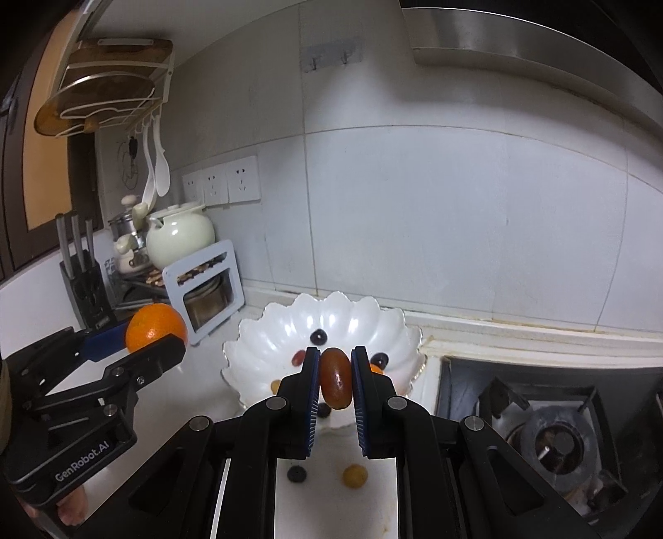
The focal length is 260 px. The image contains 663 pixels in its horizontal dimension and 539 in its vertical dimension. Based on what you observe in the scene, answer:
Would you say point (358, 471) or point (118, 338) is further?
point (358, 471)

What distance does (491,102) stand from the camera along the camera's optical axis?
0.249m

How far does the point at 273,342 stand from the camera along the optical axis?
0.414 m

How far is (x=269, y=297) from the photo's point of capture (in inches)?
21.92

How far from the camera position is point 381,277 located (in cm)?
44.8

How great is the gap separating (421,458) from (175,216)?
0.523 m

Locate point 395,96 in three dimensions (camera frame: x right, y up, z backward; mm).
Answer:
(92, 287, -304)

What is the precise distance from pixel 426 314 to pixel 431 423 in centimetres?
40.3

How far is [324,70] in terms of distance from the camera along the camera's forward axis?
0.319 metres

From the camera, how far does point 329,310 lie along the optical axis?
1.516 ft

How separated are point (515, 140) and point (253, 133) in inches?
18.14

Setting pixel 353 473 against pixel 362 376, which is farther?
pixel 353 473

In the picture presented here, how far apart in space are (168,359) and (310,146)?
0.397 metres

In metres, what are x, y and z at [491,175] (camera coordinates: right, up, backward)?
(0.232, 0.162, -0.302)

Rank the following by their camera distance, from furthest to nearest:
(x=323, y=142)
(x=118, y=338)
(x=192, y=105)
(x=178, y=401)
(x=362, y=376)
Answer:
(x=192, y=105), (x=323, y=142), (x=178, y=401), (x=118, y=338), (x=362, y=376)

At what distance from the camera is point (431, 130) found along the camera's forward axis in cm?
30.9

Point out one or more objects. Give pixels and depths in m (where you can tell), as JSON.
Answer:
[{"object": "small reddish-brown oval fruit", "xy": [335, 384], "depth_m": 0.102}, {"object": "gas stove", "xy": [551, 440]}, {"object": "yellow round fruit", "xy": [354, 476], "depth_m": 0.209}, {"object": "bowl", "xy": [265, 328], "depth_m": 0.418}, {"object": "dark berry", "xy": [296, 474], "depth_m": 0.221}]

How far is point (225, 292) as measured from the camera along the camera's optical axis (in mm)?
528
